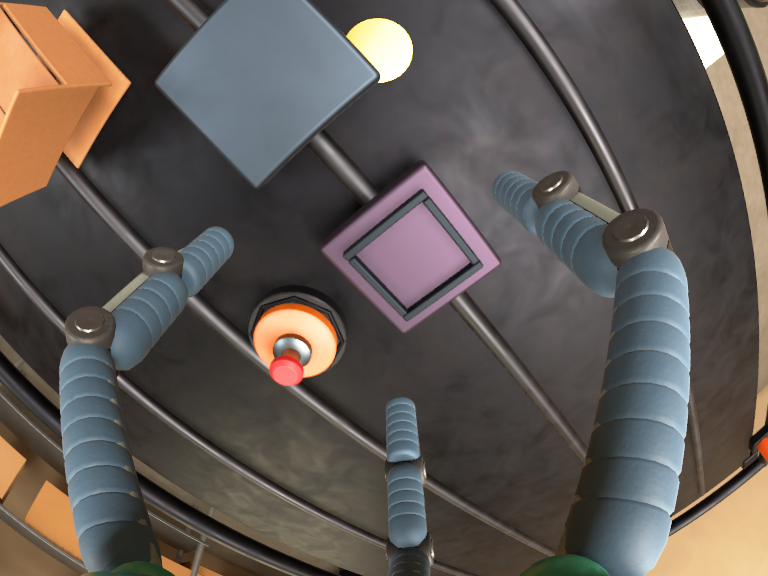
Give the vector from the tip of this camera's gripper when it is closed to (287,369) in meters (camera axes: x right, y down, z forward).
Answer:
(-0.092, 0.081, 0.200)

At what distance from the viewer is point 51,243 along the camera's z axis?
382mm

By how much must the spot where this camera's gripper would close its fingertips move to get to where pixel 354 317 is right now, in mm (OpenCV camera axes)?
(-30, 33, 273)

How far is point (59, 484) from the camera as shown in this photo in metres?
1.867

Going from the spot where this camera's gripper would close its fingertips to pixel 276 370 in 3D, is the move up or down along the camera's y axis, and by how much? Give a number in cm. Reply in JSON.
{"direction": "down", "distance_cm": 8.2}

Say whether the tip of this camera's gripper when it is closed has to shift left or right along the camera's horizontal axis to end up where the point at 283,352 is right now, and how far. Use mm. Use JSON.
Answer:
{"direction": "left", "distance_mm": 103}

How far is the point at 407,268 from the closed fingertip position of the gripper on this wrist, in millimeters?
202

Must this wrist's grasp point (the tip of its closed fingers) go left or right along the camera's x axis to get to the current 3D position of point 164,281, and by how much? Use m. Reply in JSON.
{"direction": "left", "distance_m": 0.065}

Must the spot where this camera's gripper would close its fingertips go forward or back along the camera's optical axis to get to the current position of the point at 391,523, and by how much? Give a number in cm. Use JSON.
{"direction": "back", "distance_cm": 3.3}

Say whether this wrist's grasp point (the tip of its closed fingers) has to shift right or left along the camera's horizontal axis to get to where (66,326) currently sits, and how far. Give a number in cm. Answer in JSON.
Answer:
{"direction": "left", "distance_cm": 7.6}

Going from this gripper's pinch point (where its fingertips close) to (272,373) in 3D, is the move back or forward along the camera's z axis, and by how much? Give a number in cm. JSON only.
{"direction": "forward", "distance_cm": 20.3}

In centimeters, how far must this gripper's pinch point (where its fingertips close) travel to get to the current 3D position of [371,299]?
21.5

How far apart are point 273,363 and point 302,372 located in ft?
0.102

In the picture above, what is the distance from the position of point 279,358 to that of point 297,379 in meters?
0.028

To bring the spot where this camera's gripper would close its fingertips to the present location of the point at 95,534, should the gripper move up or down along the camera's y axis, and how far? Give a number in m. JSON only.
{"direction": "down", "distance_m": 0.040}

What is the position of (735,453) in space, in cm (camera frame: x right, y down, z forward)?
(102.3, 48.2, 69.4)

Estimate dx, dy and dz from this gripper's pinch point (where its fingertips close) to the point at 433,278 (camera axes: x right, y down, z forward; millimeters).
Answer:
(53, -10, 204)

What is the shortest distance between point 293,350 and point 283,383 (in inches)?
1.48

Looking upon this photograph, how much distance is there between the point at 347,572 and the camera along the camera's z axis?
2373mm

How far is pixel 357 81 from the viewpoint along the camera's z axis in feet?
0.910
